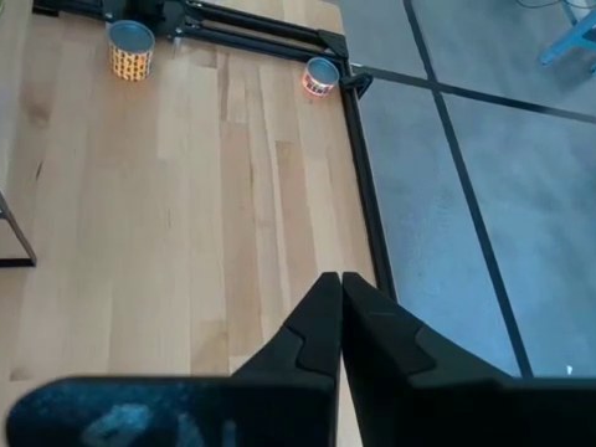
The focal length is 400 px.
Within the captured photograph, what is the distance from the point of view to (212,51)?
0.71m

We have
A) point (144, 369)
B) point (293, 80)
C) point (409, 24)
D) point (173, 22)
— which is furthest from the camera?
point (409, 24)

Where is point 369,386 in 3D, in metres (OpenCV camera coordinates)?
(0.013, 0.030, 0.074)

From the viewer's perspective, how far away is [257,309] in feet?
1.82

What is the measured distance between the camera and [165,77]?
64.8 centimetres

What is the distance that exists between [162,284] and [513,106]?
2.77 metres

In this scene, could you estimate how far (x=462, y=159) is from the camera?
2202mm

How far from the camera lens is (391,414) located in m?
0.06

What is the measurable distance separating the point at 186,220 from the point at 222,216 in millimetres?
52

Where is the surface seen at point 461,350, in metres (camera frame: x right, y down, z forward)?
(0.026, 0.020, 0.063)

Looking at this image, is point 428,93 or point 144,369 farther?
point 428,93

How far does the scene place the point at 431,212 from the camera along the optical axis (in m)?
1.95

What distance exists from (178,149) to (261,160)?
13.1 cm

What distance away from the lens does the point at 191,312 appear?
52.0 centimetres

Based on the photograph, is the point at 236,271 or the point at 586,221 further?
the point at 586,221

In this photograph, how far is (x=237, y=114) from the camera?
0.67m

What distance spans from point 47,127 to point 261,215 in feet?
1.04

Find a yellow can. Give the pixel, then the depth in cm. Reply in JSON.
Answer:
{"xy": [130, 51], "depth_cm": 57.5}
